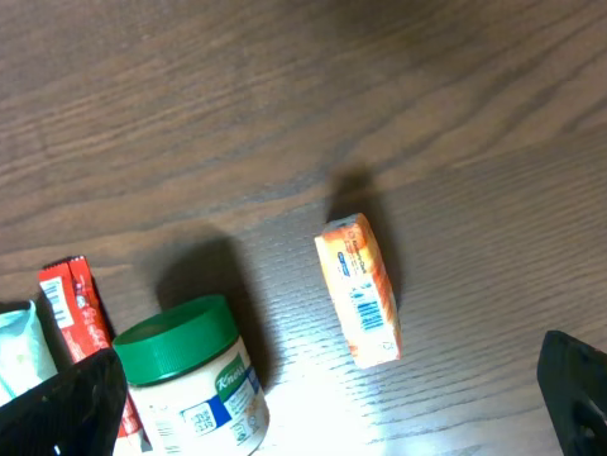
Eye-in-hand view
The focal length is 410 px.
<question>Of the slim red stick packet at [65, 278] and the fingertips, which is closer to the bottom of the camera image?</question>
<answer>The fingertips.</answer>
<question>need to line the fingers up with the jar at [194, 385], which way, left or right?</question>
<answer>Left.</answer>
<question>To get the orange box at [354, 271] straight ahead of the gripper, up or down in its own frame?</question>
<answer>Down.</answer>
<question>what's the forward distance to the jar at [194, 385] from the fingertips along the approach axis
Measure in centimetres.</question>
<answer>8.4 cm.</answer>
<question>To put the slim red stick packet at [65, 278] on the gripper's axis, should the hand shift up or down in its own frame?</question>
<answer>Down.</answer>
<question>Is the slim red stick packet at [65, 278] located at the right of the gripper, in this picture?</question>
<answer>No.</answer>
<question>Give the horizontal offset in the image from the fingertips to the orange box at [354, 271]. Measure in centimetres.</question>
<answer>1.6 cm to the right.</answer>
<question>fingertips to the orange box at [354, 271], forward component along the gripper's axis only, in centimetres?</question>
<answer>10.7 cm.</answer>
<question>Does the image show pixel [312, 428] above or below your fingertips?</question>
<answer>Below.</answer>
